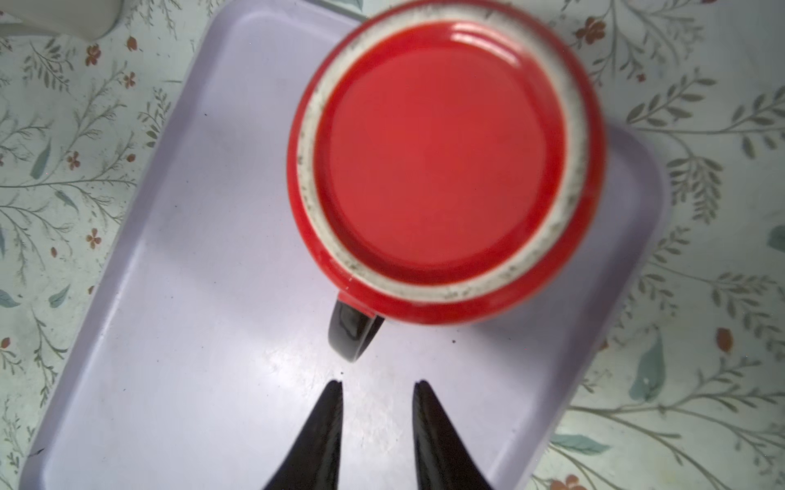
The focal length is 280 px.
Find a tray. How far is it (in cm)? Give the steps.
Location: (202, 363)
Edge pixels: (122, 227), (563, 407)
Size in pixels = √((563 - 122)² + (407 - 227)²) = 476 px
Physical size ≈ 27.5 cm
Depth = focal length · physical size / size in pixels = 280 · 27.5 / 476 = 16.2 cm
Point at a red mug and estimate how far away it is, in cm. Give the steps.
Location: (445, 170)
Edge pixels: (292, 210), (599, 110)
Size in pixels = √((599 - 292)² + (210 - 110)²) = 323 px
Physical size ≈ 7.7 cm
Depth = focal length · physical size / size in pixels = 280 · 7.7 / 323 = 6.7 cm
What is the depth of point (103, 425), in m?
0.194
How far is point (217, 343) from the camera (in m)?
0.176
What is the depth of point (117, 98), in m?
0.209
